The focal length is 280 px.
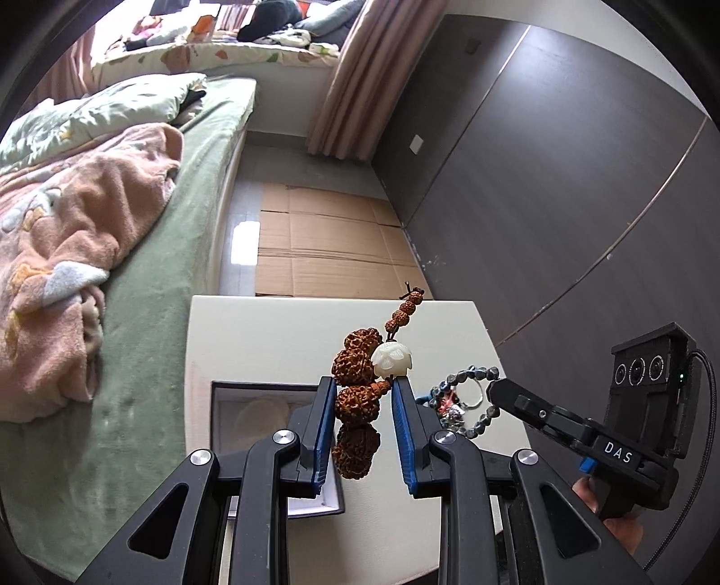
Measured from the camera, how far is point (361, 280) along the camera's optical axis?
1025mm

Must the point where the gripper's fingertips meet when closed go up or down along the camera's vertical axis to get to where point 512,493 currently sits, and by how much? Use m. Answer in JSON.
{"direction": "down", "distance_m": 0.019}

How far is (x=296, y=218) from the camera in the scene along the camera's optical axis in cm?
110.8

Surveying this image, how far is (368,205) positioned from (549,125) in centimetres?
96.2

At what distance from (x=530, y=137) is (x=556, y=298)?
19.89 inches

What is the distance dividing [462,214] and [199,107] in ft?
3.208

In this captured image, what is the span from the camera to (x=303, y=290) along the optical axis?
2.986 feet

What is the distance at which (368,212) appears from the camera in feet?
4.286

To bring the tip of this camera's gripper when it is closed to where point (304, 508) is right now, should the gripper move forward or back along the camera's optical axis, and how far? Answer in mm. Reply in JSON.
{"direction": "forward", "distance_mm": 75}

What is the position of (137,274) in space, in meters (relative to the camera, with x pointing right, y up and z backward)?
(-0.293, 0.051, -0.270)

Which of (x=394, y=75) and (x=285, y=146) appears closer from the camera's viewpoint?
(x=394, y=75)

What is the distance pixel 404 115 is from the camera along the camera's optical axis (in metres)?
1.247

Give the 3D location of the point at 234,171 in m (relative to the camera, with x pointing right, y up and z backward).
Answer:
(-0.471, 0.522, -0.850)

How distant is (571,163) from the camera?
1.671 feet

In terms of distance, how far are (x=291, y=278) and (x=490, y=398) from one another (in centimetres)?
84.8

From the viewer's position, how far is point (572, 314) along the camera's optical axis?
56.3 cm

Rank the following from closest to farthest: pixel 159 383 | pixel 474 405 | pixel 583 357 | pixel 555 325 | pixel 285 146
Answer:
pixel 159 383 → pixel 474 405 → pixel 583 357 → pixel 555 325 → pixel 285 146

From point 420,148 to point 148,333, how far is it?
1.328 meters

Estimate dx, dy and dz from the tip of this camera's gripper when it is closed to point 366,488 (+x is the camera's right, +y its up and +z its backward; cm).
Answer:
(0.5, -14.5, -11.3)

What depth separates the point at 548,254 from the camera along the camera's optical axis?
24.73 inches

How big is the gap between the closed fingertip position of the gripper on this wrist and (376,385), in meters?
0.019

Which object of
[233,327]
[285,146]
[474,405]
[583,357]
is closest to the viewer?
[233,327]

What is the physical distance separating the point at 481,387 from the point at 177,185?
0.604 m

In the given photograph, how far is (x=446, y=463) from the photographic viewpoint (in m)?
0.074

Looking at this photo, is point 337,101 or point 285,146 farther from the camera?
point 285,146

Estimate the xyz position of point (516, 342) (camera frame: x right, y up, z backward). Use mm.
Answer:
(461, -88, -734)

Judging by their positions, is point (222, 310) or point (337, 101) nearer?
point (222, 310)
